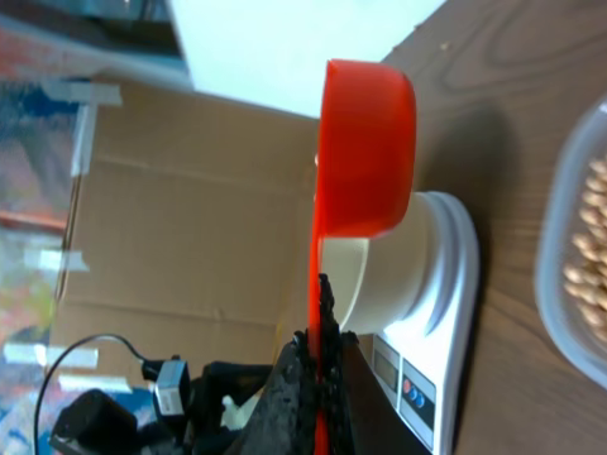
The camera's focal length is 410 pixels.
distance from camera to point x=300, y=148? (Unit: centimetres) Close to 115.5 centimetres.
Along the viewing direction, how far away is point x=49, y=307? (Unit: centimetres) Somewhere near 109.8 centimetres.
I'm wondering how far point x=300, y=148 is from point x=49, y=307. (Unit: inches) About 31.5 inches, straight-line.
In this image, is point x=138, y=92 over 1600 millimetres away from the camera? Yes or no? No.
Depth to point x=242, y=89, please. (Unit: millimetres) I'd estimate 1016 millimetres.
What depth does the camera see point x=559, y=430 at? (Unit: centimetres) It's roughly 23.9 centimetres from the lens.
